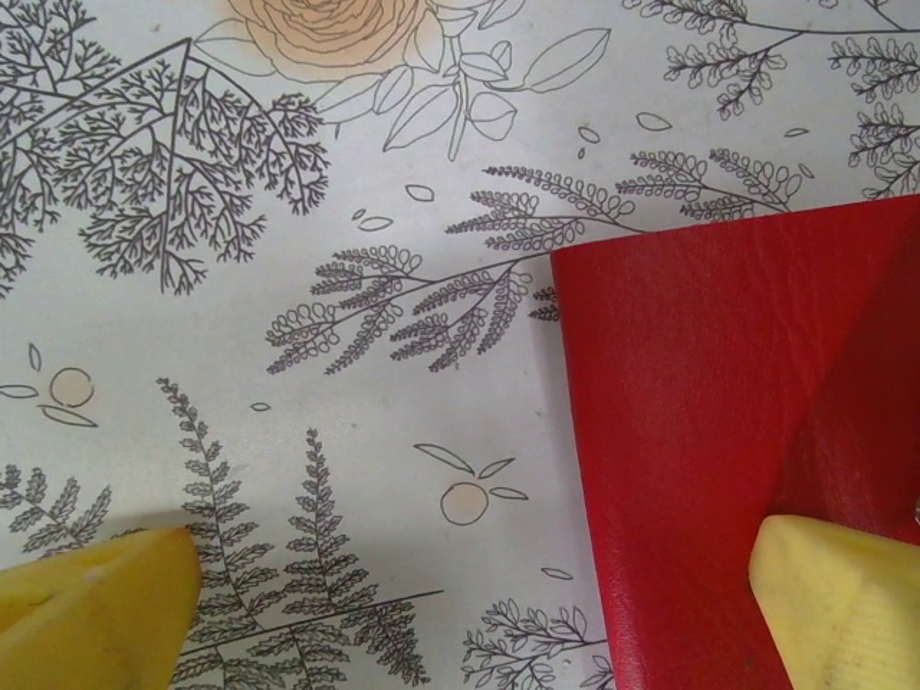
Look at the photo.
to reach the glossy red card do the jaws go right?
yep
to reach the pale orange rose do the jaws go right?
nope
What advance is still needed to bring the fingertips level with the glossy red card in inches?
0.6 inches
